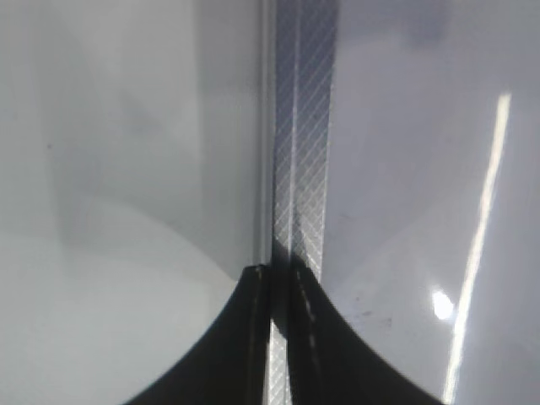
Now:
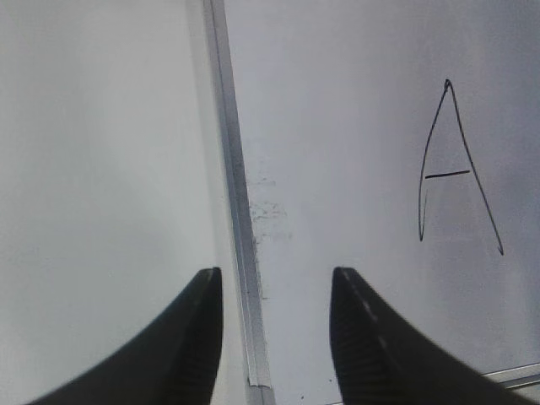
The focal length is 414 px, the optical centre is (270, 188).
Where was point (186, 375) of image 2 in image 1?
on the gripper
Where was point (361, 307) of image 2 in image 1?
on the gripper
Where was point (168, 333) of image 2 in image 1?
on the gripper
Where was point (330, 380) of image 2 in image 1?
out of view
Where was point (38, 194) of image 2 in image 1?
out of view
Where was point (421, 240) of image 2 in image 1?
out of view
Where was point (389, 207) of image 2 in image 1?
out of view
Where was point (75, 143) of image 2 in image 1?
out of view
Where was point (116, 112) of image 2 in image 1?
out of view
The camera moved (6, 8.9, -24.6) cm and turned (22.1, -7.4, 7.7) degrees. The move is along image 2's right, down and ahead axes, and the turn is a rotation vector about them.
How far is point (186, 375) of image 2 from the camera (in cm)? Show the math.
Same point in image 1: it moves with the camera, so can't triangulate
Depth by eye ≈ 7.5 cm
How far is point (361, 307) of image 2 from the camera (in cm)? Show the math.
Same point in image 1: it moves with the camera, so can't triangulate
Depth by eye ≈ 9.3 cm
